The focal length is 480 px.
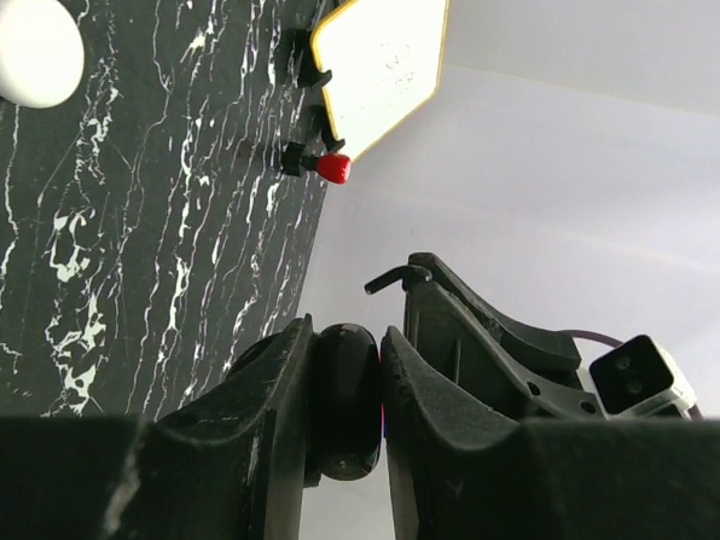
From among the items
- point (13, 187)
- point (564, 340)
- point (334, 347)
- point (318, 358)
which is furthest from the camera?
point (564, 340)

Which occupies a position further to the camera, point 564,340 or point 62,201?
point 564,340

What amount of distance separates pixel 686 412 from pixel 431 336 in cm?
14.8

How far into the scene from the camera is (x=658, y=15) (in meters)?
0.576

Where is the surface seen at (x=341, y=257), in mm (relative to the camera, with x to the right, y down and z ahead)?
(-32, -21, 819)

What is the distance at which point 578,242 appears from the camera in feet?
2.529

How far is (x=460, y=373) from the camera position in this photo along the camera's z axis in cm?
23.6

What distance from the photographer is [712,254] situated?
74.2 centimetres

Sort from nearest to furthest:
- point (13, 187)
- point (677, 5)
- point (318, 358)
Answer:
point (318, 358) < point (13, 187) < point (677, 5)

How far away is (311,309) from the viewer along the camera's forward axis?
2.686ft

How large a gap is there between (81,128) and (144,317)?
0.505 ft

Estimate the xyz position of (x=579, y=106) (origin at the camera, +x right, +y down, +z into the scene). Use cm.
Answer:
(36.8, -27.3, 79.1)

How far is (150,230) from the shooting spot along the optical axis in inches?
13.32

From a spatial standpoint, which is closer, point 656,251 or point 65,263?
point 65,263

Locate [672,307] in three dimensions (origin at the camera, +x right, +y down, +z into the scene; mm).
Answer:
(489, 59, 743)

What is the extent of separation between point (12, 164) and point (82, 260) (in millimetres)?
75

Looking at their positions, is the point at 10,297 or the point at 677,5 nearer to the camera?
the point at 10,297

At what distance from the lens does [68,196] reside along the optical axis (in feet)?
0.840

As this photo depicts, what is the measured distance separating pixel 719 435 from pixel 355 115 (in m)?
0.669

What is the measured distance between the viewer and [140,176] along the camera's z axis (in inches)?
12.34

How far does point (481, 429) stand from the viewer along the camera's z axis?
3.3cm

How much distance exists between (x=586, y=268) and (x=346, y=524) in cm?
58.9

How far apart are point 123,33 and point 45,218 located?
0.116m
